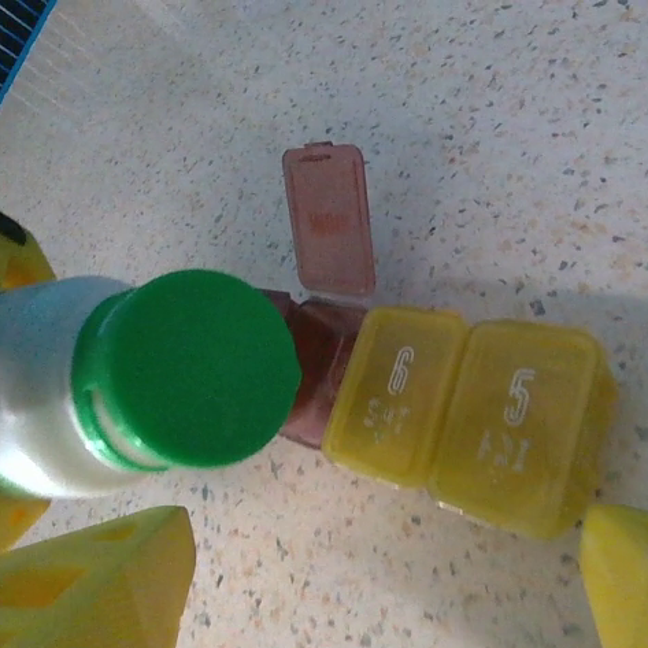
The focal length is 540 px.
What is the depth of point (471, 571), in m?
0.123
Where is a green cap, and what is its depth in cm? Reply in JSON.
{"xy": [185, 367], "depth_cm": 9.9}
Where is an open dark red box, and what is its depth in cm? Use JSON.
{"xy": [311, 371], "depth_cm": 13.7}
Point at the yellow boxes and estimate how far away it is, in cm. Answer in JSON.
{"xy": [478, 411], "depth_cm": 11.0}
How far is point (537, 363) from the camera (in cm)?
10.7
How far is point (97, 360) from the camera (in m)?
0.093
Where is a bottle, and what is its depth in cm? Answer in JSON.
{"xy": [34, 397], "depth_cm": 10.0}
